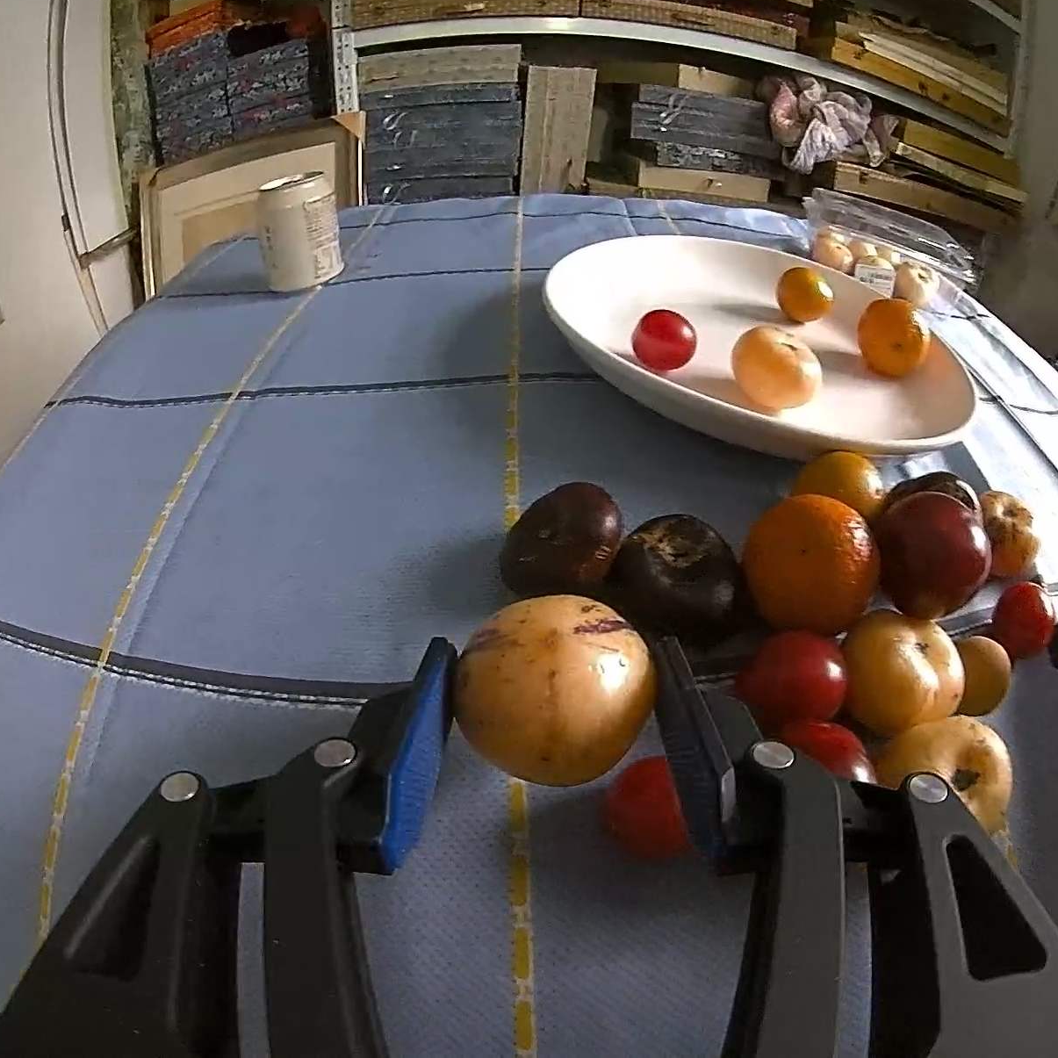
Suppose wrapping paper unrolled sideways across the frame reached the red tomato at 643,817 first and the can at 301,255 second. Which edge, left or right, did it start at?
right

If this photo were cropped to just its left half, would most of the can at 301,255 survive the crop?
yes

